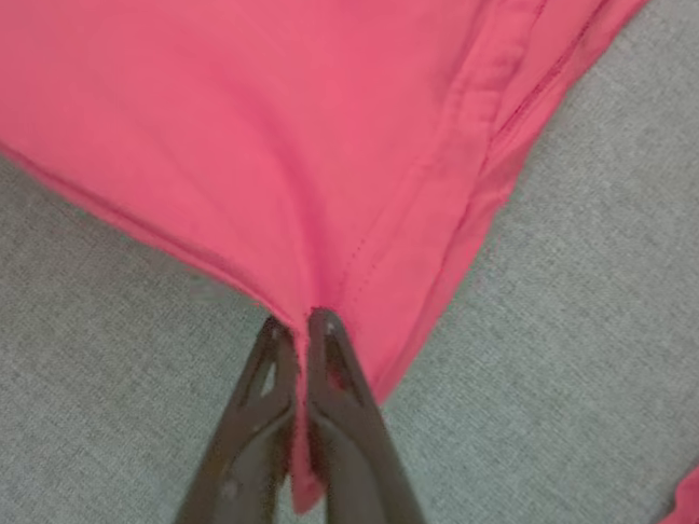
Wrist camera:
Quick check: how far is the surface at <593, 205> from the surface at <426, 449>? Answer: 10.1 cm
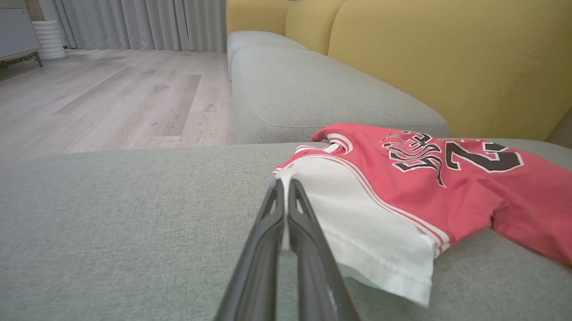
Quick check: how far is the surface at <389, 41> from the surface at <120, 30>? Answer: 335.2 cm
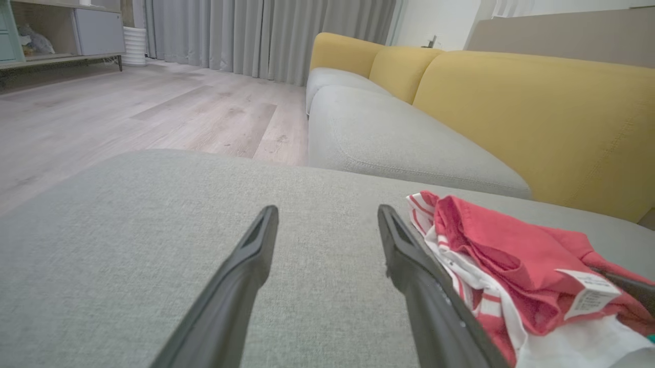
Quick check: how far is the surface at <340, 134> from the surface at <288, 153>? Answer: 70.6 cm
